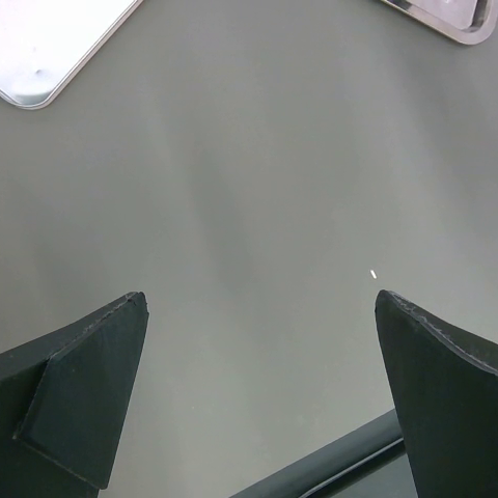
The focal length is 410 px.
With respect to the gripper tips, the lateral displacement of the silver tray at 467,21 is 20.0 cm right.
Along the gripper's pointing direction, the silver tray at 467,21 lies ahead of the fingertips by 34.2 cm.
